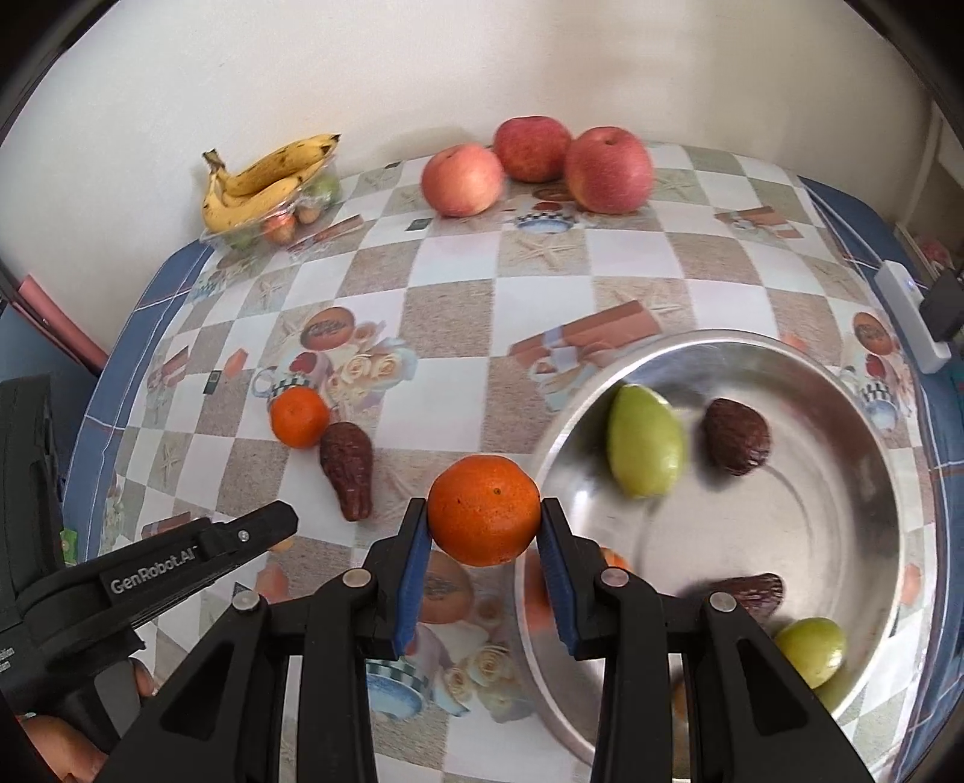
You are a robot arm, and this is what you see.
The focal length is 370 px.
Query: Which object has the greater depth, the orange near column 483, row 504 or the green fruit near column 644, row 438? Answer in a sentence.
Result: Of the orange near column 483, row 504 and the green fruit near column 644, row 438, the one sitting further away is the green fruit.
Query: Please work out how wide the orange near column 483, row 504 is. Answer in a sentence.
Result: Side to side, the width of the orange near column 483, row 504 is about 3.5 cm.
Query: Can you tell how far the dark fruit near column 738, row 433 is from the camera? Answer in a sentence.
Result: The estimated depth of the dark fruit near column 738, row 433 from the camera is 14.8 cm.
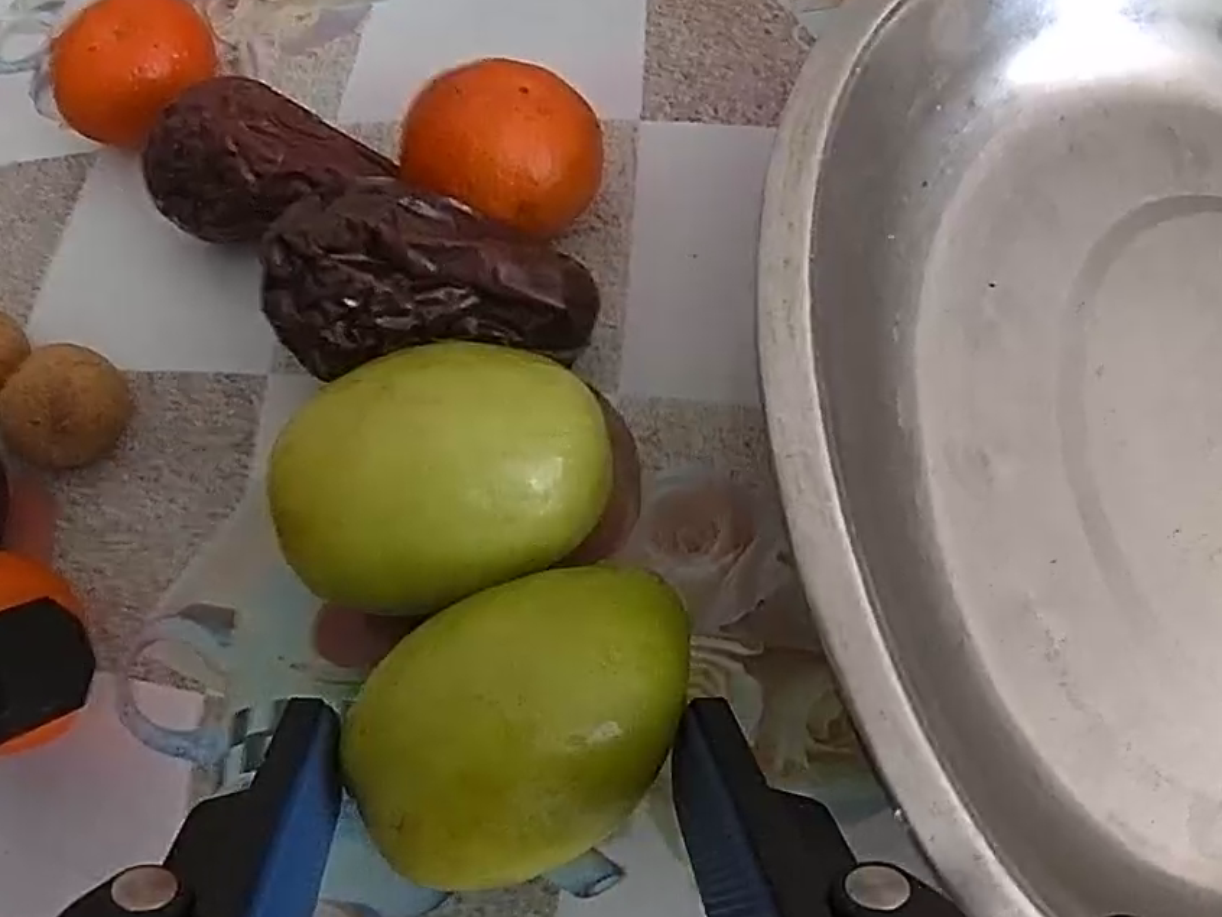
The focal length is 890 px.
Query: Which object has the greater depth, the metal bowl near column 1196, row 423 or the green fruit near column 506, row 737? Answer in a sentence.
Result: Of the metal bowl near column 1196, row 423 and the green fruit near column 506, row 737, the one sitting further away is the metal bowl.
Query: Please work out how wide the green fruit near column 506, row 737 is. Answer in a sentence.
Result: Side to side, the width of the green fruit near column 506, row 737 is about 4.7 cm.
Query: Can you tell how far the small orange near column 499, row 137 is from the camera? Answer in a sentence.
Result: The estimated depth of the small orange near column 499, row 137 from the camera is 13.8 cm.
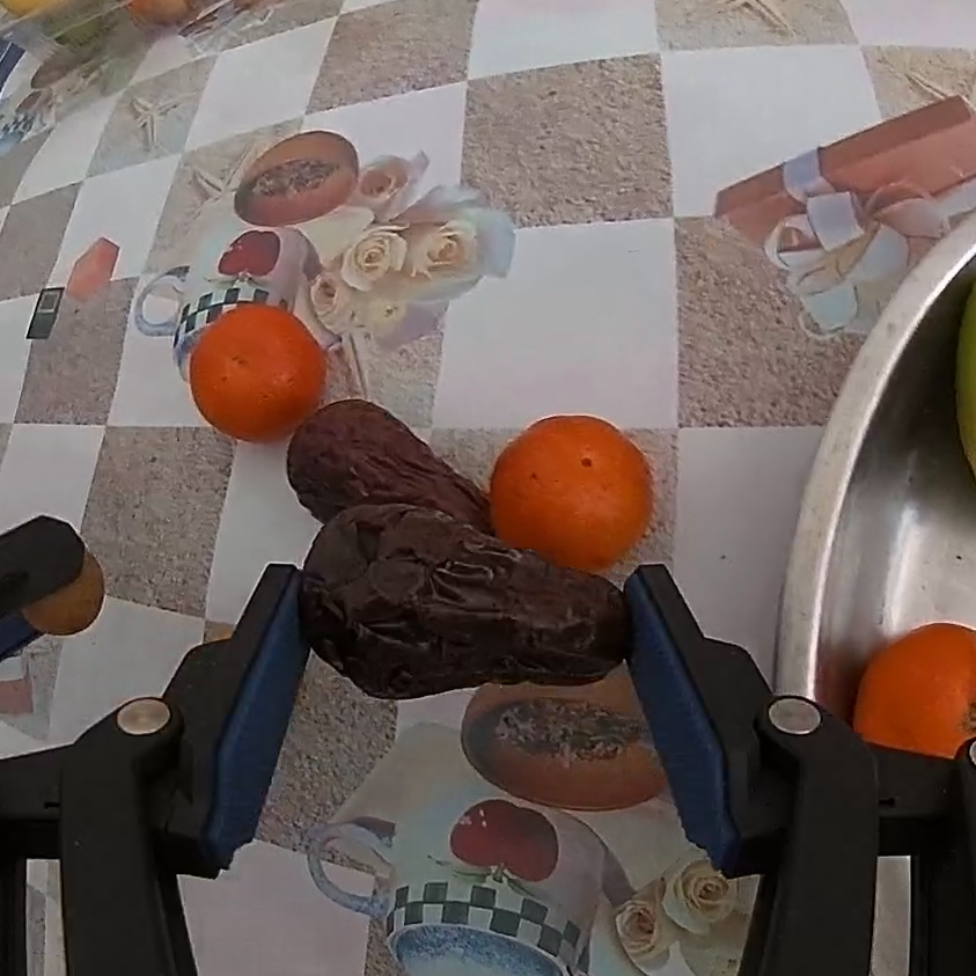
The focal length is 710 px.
Query: Can you tell how far the dark wrinkled fruit near column 415, row 603 is from the camera? Answer in a sentence.
Result: The estimated depth of the dark wrinkled fruit near column 415, row 603 from the camera is 10.4 cm.
